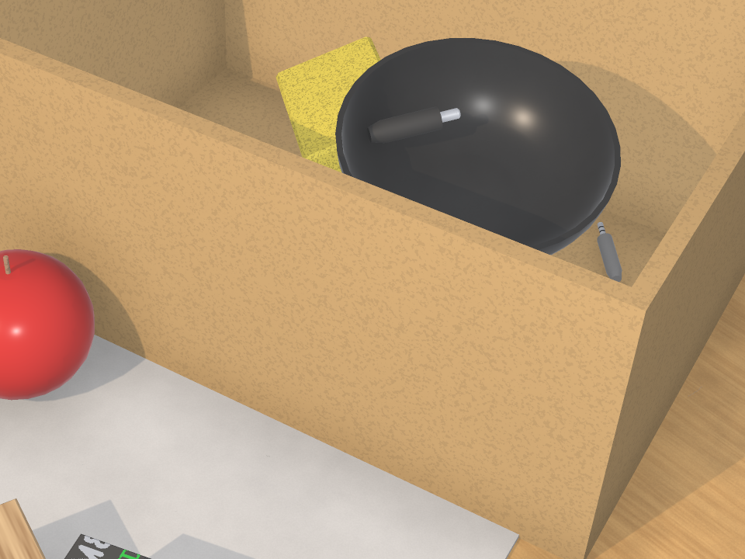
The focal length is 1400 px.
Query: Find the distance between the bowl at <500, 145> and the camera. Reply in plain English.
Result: The bowl at <500, 145> is at a depth of 73.8 cm.
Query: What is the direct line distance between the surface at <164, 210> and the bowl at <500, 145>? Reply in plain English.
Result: In the real scene, the surface at <164, 210> and the bowl at <500, 145> are separated by 18.5 cm, point to point.
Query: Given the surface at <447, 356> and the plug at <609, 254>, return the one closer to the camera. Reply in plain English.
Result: Of the surface at <447, 356> and the plug at <609, 254>, the one in front from the camera's view is the surface at <447, 356>.
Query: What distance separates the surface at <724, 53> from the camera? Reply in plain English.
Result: In this image, the depth of the surface at <724, 53> is roughly 75.4 cm.
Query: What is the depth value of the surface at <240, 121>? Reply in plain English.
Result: In camera coordinates, the surface at <240, 121> has a depth of 90.8 cm.
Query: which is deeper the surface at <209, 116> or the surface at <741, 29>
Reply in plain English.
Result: Between the surface at <209, 116> and the surface at <741, 29>, the object deeper in the scene is the surface at <209, 116>.
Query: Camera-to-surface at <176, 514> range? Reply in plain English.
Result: The camera is separated from the surface at <176, 514> by 67.5 cm.
